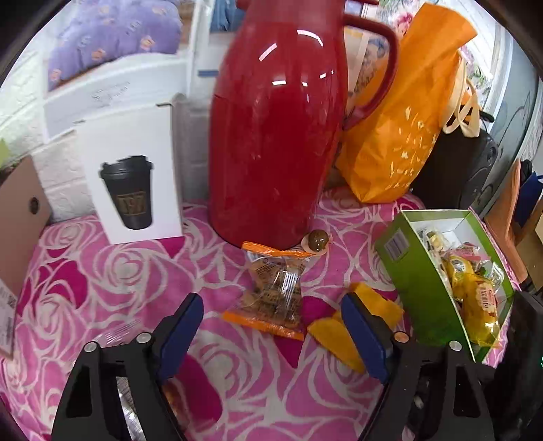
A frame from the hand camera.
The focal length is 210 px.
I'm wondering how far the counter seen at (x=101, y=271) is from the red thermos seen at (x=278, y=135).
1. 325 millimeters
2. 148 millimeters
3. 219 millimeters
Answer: 3.
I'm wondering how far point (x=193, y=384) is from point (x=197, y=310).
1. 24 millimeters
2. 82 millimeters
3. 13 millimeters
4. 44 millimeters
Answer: 2.
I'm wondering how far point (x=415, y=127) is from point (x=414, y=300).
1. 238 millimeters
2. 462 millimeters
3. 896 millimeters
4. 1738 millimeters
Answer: 1.
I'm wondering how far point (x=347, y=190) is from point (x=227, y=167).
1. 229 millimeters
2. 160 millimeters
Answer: 1.
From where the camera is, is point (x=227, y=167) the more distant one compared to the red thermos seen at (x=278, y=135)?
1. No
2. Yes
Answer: 2.
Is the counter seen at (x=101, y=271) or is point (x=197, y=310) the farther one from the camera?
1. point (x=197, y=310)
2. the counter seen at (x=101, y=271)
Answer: 2.
